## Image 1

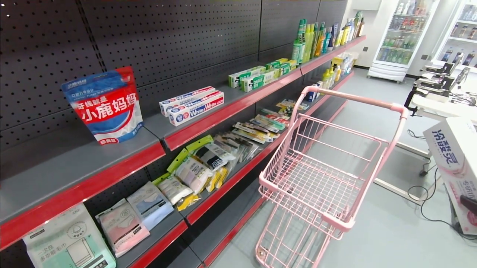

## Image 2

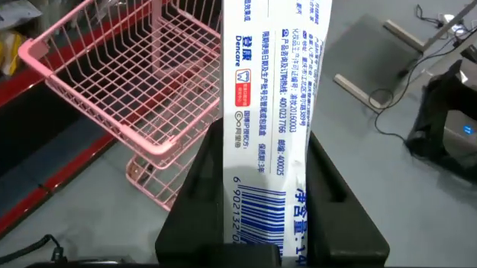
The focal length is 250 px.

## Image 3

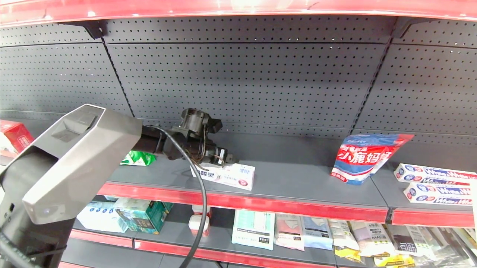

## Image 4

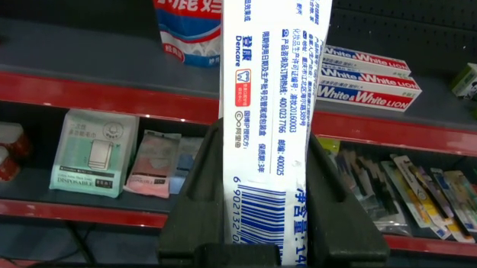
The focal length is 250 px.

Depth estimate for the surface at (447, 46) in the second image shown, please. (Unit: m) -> 1.79 m
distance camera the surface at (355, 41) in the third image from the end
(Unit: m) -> 1.67 m
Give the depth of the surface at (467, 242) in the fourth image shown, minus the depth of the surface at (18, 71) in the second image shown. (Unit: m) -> 0.10 m
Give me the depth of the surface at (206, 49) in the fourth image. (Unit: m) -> 0.39 m
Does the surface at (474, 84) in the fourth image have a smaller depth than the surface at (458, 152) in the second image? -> yes
